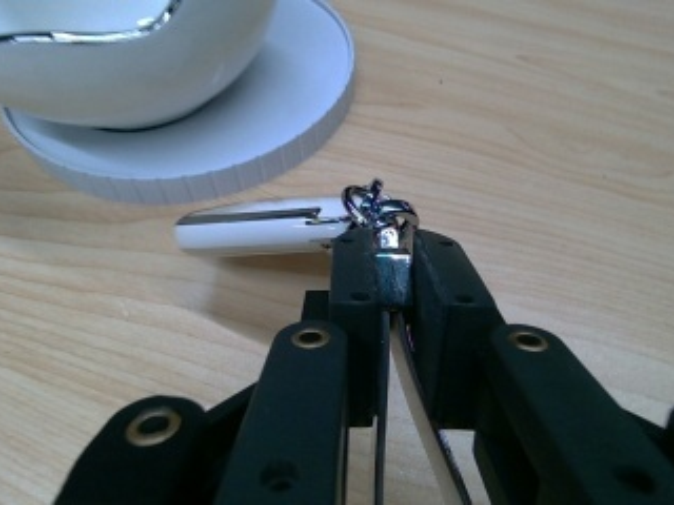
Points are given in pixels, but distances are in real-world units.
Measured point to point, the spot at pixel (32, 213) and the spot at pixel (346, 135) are 14 centimetres apart.
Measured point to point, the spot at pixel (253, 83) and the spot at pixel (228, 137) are 4 centimetres apart.
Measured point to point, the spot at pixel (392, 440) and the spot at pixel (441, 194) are 10 centimetres apart.
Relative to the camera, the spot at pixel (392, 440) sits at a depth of 14 centimetres.
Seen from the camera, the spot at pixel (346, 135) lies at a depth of 22 centimetres.
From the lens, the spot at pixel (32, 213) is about 19 centimetres away.
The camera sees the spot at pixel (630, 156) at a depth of 21 centimetres.
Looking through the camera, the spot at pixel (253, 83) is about 21 centimetres away.
